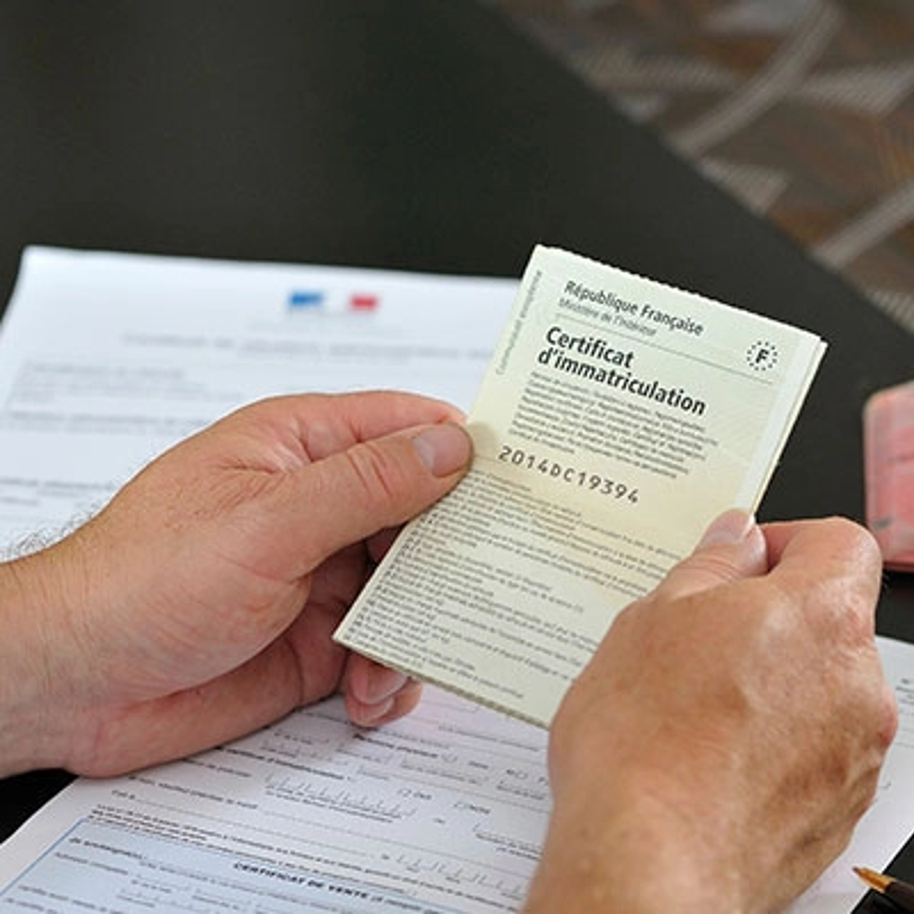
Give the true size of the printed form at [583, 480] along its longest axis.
15.2 cm
